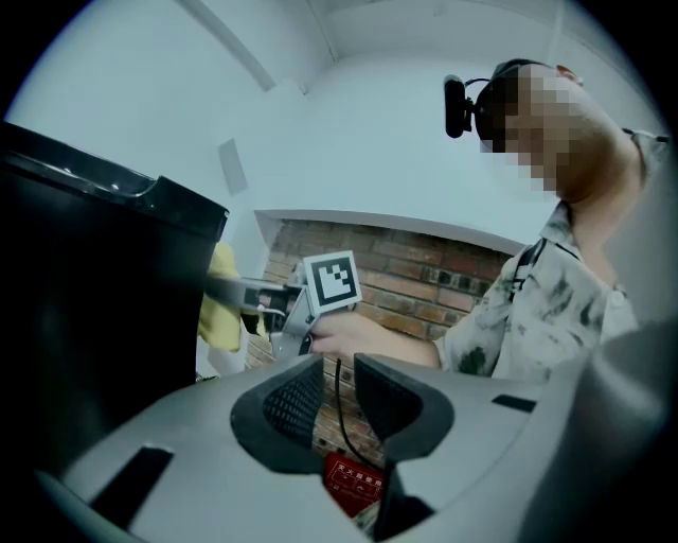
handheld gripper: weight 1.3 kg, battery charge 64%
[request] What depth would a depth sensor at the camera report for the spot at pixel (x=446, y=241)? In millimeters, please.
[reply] 471
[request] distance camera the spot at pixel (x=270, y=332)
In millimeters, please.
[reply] 185
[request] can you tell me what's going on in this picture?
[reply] a person with a head-mounted device and a patterned shirt is holding a gripper tool next to a big black object, with a brick wall behind.
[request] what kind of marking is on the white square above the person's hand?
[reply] a black and white blocky tag pattern
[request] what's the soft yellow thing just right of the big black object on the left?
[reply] a yellow cloth
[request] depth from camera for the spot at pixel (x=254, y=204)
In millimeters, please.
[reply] 626
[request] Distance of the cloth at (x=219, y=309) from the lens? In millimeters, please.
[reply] 168
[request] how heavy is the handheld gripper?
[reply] 1.3 kg
